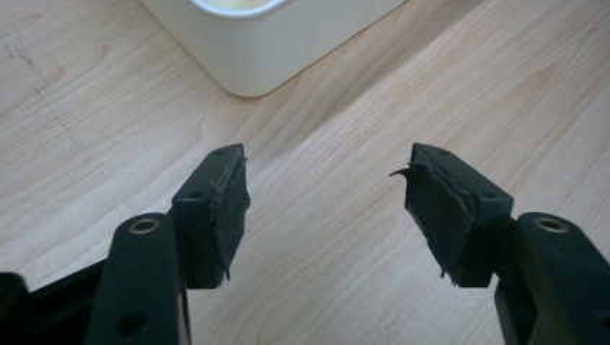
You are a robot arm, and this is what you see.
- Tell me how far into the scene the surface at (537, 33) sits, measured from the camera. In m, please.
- 0.265 m.
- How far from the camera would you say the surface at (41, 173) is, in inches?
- 7.3 in.
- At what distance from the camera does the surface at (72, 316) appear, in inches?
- 2.5 in.
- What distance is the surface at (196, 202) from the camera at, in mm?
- 75 mm.
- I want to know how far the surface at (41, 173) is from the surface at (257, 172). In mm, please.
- 130 mm.
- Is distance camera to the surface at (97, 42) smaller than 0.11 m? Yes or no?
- No.
